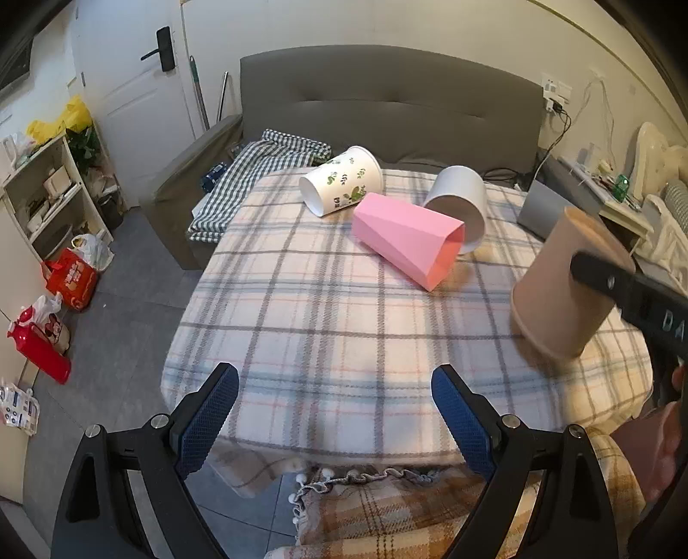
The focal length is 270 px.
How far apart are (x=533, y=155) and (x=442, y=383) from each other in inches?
42.74

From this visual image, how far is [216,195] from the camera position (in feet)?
2.136

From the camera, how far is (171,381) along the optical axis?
0.578ft

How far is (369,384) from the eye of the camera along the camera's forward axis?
177 millimetres

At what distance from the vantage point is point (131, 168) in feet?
3.738

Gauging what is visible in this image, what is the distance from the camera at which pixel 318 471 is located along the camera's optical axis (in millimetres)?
216

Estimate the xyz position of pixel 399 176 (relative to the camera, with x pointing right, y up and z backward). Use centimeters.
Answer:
(10.0, 18.1, -36.9)

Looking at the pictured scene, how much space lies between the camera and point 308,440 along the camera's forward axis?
6.01 inches

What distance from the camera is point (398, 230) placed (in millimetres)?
210

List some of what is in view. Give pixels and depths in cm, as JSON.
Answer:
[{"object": "pink cup", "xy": [409, 239], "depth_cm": 20.4}, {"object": "white cup", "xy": [460, 202], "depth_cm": 21.3}, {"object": "leaf cup", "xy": [342, 185], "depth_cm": 26.8}]

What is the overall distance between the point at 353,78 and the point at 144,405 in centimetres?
127.5

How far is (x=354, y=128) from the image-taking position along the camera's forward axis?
794mm

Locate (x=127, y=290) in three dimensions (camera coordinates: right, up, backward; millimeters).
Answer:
(-938, 17, -926)

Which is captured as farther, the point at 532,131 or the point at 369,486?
the point at 532,131

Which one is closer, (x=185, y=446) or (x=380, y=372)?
(x=185, y=446)

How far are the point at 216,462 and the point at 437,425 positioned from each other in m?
0.176

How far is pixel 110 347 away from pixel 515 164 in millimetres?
1713

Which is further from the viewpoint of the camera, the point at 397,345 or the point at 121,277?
the point at 121,277
